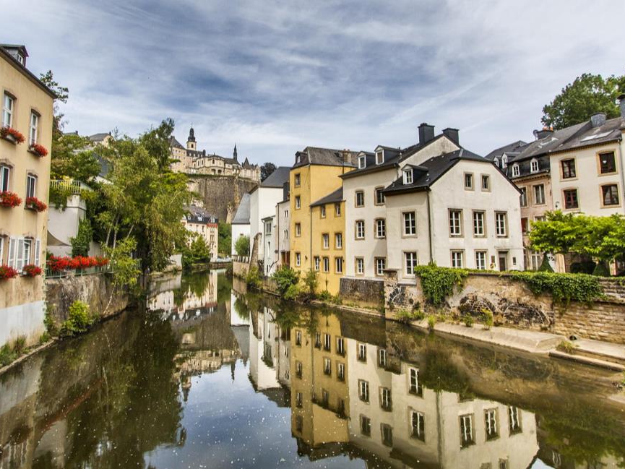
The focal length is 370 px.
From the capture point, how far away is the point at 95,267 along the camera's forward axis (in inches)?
762

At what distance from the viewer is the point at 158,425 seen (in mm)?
8516

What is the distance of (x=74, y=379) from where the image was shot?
36.4 ft

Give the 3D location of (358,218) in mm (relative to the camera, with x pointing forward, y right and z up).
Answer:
(26859, 3207, 1154)

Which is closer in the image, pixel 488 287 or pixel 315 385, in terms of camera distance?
pixel 315 385

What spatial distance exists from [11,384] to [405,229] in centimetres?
1957

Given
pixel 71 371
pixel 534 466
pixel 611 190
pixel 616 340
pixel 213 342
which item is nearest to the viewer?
pixel 534 466

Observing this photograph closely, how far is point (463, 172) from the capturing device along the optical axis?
22549 mm

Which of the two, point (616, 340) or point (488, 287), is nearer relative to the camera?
point (616, 340)

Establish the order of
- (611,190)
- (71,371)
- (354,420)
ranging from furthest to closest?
(611,190)
(71,371)
(354,420)

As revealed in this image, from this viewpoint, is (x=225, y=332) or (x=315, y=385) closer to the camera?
(x=315, y=385)

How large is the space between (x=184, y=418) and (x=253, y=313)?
1680cm

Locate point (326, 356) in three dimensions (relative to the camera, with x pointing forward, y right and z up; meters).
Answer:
(15.30, 0.52, -5.06)

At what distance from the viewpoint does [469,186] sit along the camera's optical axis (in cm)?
2270

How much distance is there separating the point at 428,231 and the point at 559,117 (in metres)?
31.8

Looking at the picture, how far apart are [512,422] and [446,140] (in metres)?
21.3

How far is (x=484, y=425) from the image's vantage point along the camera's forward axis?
30.3ft

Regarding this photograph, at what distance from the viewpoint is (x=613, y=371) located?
1245cm

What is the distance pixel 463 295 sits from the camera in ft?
63.6

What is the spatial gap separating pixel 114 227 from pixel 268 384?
1666cm

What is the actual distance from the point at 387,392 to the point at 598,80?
4325 centimetres

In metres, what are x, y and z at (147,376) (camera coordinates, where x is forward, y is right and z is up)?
(11.88, -5.52, -4.72)

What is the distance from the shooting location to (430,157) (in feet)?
84.9
